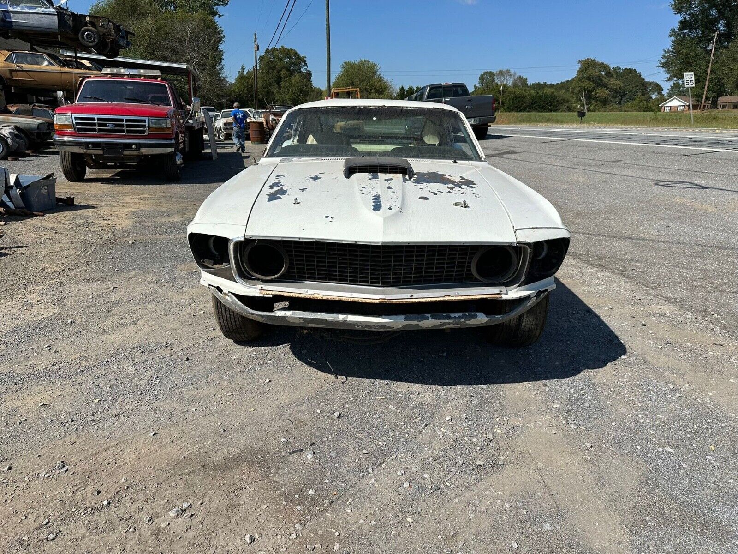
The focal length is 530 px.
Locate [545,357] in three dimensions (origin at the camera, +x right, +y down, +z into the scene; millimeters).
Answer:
(1130, 516, 3406)

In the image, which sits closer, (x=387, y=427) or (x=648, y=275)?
(x=387, y=427)

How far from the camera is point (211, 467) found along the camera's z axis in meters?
2.37

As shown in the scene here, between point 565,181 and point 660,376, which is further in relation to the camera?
point 565,181

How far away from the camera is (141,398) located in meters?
2.91

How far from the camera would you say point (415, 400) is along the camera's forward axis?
9.62 feet

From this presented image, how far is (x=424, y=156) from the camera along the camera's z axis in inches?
164

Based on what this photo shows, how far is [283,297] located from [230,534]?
1.23 metres

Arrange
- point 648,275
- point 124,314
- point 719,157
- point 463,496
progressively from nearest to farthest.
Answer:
point 463,496
point 124,314
point 648,275
point 719,157

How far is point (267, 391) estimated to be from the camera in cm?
300

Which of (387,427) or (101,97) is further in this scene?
(101,97)

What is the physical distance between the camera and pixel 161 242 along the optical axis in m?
6.19

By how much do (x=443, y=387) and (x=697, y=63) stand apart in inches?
2785

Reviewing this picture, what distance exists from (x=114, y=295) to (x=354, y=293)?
2629 mm

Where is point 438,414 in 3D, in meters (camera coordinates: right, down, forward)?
(0.37, 0.72, 2.80)

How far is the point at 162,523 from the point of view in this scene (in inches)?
80.5

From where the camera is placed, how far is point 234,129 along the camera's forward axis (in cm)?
1847

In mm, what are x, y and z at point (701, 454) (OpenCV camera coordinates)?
(1540, 819, 2463)

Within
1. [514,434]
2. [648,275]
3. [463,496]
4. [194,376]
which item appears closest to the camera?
[463,496]

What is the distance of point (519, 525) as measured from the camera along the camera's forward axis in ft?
6.78

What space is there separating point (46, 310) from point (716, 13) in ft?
244

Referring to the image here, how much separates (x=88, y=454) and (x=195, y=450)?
48cm

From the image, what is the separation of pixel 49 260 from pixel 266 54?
79543 mm
